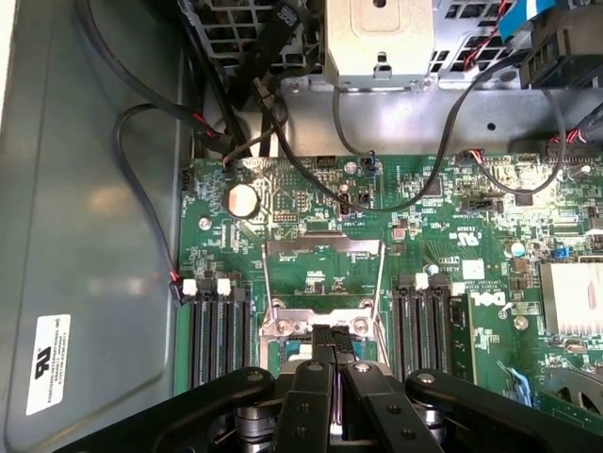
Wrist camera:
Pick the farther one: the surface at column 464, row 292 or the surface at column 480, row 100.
the surface at column 480, row 100
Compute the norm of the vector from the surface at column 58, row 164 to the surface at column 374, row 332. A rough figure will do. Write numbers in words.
eighteen centimetres
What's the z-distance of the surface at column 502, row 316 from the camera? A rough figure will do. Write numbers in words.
twenty-two centimetres
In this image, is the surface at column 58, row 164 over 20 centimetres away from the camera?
no
